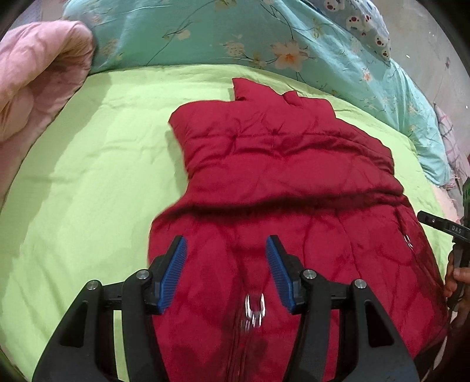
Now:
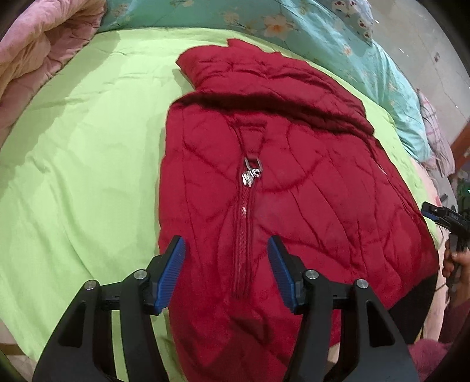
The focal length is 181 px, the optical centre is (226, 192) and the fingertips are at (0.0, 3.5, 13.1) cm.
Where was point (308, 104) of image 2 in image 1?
[334, 192]
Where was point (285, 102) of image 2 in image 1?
[305, 198]
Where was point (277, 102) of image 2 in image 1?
[295, 200]
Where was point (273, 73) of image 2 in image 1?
[290, 148]
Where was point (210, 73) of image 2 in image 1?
[204, 160]
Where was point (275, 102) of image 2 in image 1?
[291, 200]
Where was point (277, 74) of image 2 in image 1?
[295, 148]
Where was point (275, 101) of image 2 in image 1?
[291, 200]
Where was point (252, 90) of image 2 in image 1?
[259, 193]
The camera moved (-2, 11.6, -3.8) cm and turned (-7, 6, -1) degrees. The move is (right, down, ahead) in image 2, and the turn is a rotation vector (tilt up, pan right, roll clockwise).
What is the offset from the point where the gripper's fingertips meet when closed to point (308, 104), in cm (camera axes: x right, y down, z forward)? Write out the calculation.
Same point in image 1: (334, 192)
Lens distortion: too large to triangulate
Estimated depth ≈ 24.1 cm
Right of the camera ≈ 12.9 cm
Down from the camera ≈ -13.9 cm
Offset = (right, down, depth) - fingertips = (12.9, -13.9, 24.1) - (0.0, 3.5, 13.1) = (12.9, -17.4, 11.0) cm
Between the fingers? no
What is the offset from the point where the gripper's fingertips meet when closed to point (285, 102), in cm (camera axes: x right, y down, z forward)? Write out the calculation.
Same point in image 1: (305, 198)
Lens distortion: too large to triangulate
Estimated depth ≈ 23.3 cm
Right of the camera ≈ 8.7 cm
Down from the camera ≈ -13.1 cm
Offset = (right, down, depth) - fingertips = (8.7, -13.1, 23.3) - (0.0, 3.5, 13.1) = (8.7, -16.6, 10.2) cm
Between the fingers? no
